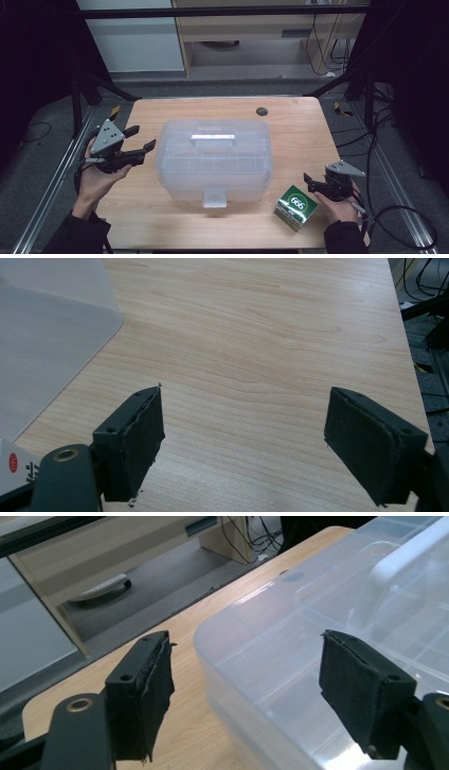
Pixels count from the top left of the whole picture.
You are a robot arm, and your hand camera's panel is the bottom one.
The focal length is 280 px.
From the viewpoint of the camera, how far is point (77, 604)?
188.3 centimetres

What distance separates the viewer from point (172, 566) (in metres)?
2.020

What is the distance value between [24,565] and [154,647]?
1366 mm

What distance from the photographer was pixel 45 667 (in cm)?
135.2

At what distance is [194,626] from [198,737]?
0.737ft

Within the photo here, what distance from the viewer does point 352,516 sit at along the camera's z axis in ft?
3.986

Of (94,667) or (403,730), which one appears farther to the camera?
(94,667)

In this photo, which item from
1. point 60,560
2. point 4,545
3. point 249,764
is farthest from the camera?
point 60,560

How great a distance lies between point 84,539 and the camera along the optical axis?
121.4 cm

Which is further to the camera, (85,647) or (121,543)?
(85,647)

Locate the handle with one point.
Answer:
(419,544)

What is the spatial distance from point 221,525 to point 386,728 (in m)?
1.702

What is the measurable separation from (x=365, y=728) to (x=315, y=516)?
1534 mm

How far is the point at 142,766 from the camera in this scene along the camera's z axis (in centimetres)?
33.9

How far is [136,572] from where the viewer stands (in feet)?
6.769

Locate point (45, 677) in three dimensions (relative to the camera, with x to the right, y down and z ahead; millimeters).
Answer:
(-902, 173, 1370)

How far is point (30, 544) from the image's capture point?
85.3 cm

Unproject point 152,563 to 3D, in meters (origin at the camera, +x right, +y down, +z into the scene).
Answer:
(-0.560, -0.615, 2.117)
